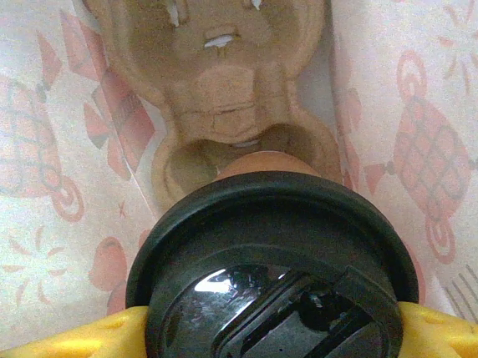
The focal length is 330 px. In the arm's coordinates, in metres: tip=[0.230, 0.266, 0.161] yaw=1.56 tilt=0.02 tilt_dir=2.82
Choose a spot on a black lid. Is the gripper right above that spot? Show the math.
Black lid: at (273, 275)
Spot straight below the gripper: (272, 324)
Offset right in the picture ≈ 0.001 m
Offset up in the picture ≈ 0.025 m
Picture right, in the arm's axes = (cos(yaw), sin(yaw)) = (cos(1.56), sin(1.56)) = (0.011, 1.000)
Picture up, in the arm's axes = (-sin(yaw), cos(yaw)) = (-1.000, 0.011)
Move = offset right × picture right + offset up × picture up = 0.001 × (0.011, 1.000) + 0.025 × (-1.000, 0.011) = (-0.025, 0.001) m
Target = tip + move = (0.230, 0.266) + (-0.025, 0.001) = (0.205, 0.267) m
Length of the move = √((-0.025)² + 0.001²) = 0.025 m
Lined up (within 0.02 m)? 0.025 ≥ 0.02, so no
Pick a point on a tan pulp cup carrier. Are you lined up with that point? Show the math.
Tan pulp cup carrier: at (226, 99)
Spot straight below the gripper: (272, 324)
Offset right in the picture ≈ -0.022 m
Offset up in the picture ≈ 0.050 m
Picture right, in the arm's axes = (cos(yaw), sin(yaw)) = (cos(1.56), sin(1.56)) = (0.011, 1.000)
Picture up, in the arm's axes = (-sin(yaw), cos(yaw)) = (-1.000, 0.011)
Move = offset right × picture right + offset up × picture up = -0.022 × (0.011, 1.000) + 0.050 × (-1.000, 0.011) = (-0.050, -0.021) m
Target = tip + move = (0.230, 0.266) + (-0.050, -0.021) = (0.180, 0.245) m
Length of the move = √((-0.050)² + (-0.021)²) = 0.054 m
Lined up (within 0.02 m)? 0.054 ≥ 0.02, so no
